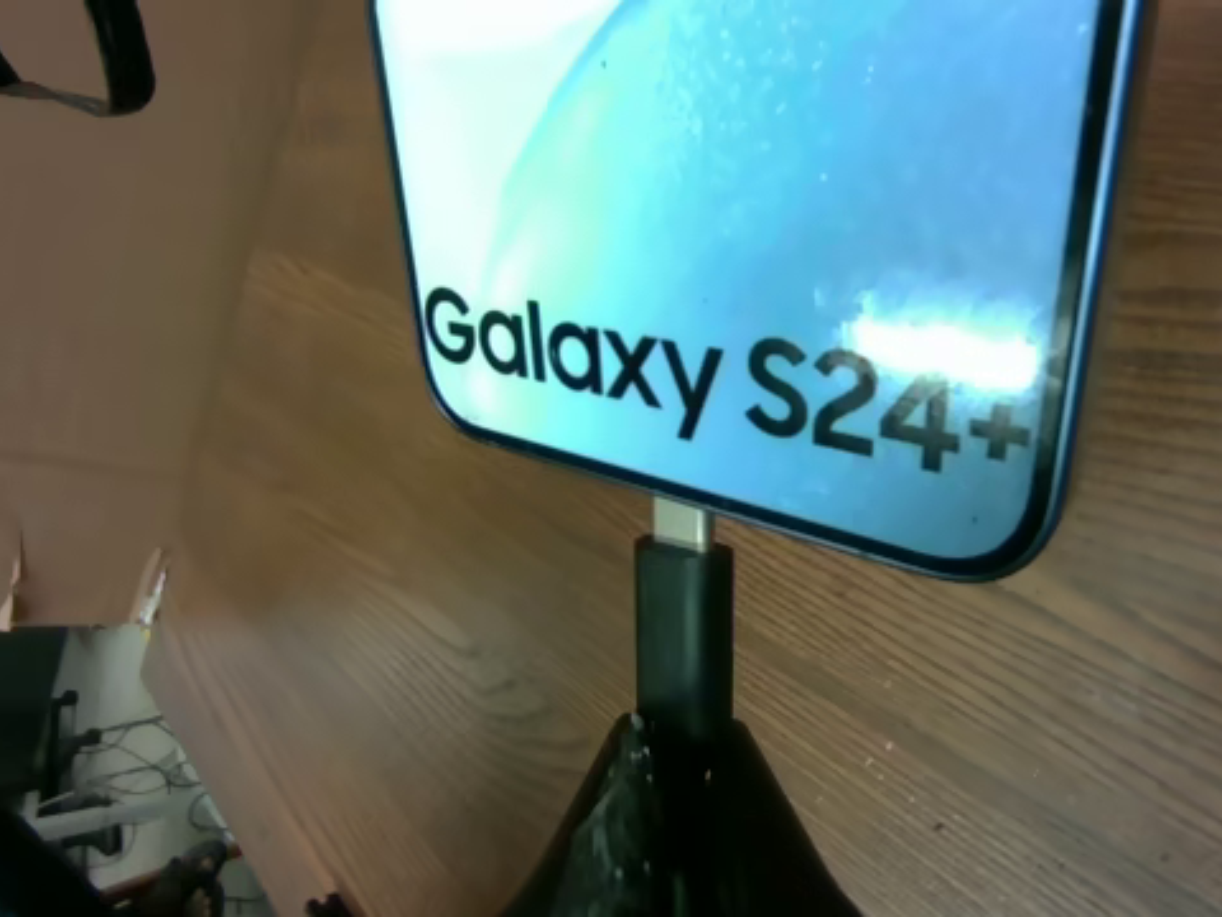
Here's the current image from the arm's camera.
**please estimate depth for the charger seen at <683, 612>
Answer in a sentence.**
From where the picture was taken, the charger seen at <683, 612> is about 8.5 cm away.

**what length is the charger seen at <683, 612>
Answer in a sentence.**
In the real world, the longest dimension of the charger seen at <683, 612> is about 2.4 cm.

